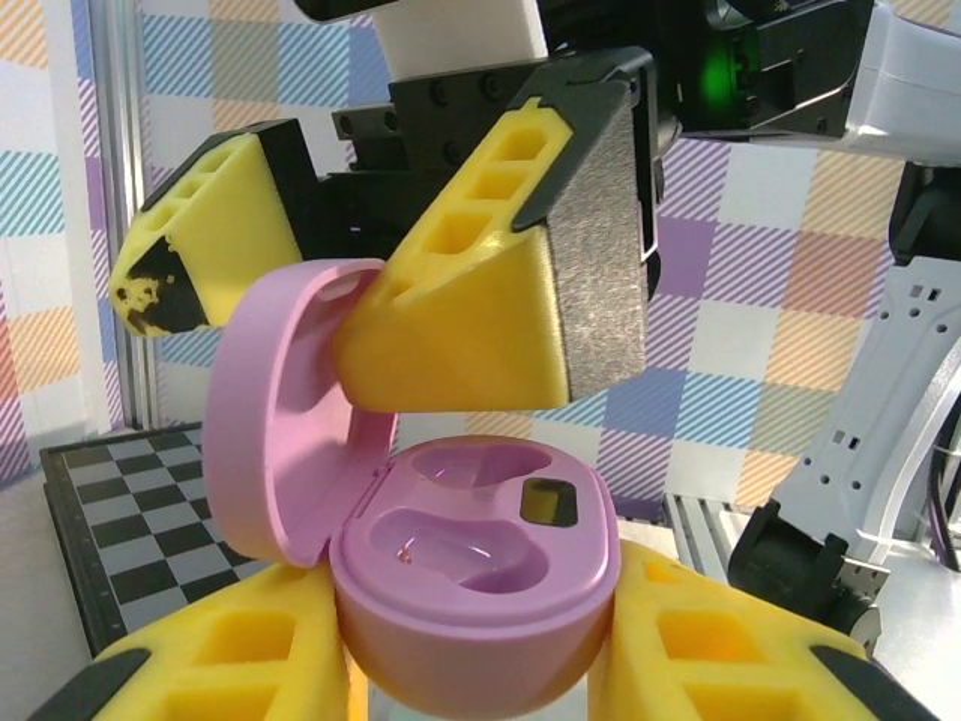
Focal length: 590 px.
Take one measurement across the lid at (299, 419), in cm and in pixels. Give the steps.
Actual size ≈ 3.8 cm
Opposite edges: (299, 263), (299, 565)
Apparent size = 565 - 263 = 302 px
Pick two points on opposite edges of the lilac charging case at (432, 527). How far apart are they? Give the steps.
Actual size ≈ 5.8 cm
Opposite edges: (227, 328), (583, 673)
Apparent size = √((583 - 227)² + (673 - 328)²) = 496 px
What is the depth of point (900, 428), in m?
0.359
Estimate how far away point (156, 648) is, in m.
0.061
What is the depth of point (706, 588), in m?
0.073
